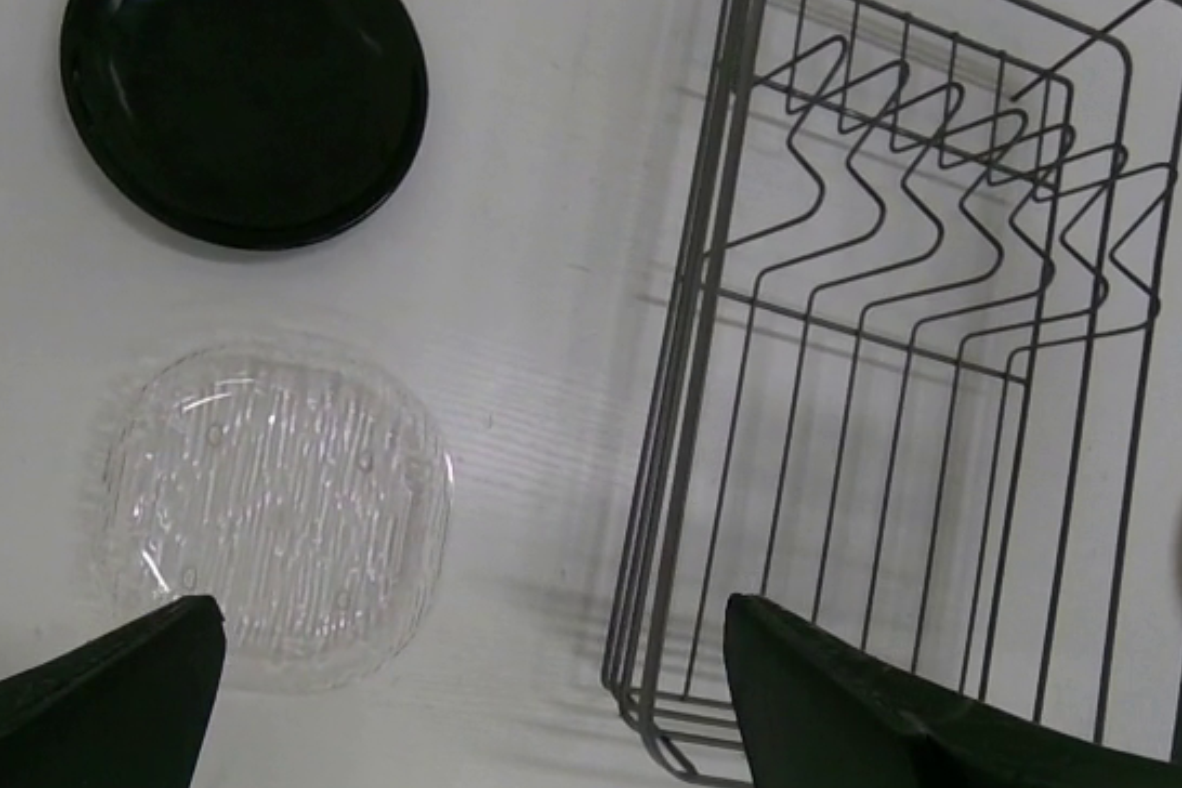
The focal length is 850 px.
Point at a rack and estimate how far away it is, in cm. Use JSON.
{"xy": [899, 412], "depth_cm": 43.8}
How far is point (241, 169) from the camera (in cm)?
35.9
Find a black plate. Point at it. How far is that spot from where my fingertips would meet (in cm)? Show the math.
Where the fingertips would meet: at (466, 613), depth ~ 14.9 cm
Black plate: at (256, 117), depth ~ 36.1 cm
Forward = object depth - fingertip depth = 36.1 - 14.9 = 21.2 cm
Right of the fingertips ~ -9.9 cm
Down from the fingertips ~ -18.9 cm
Distance = sqrt(forward**2 + right**2 + down**2) = sqrt(21.2**2 + (-9.9)**2 + (-18.9)**2) = 30.1 cm
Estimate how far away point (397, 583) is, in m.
0.380
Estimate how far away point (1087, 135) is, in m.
0.479
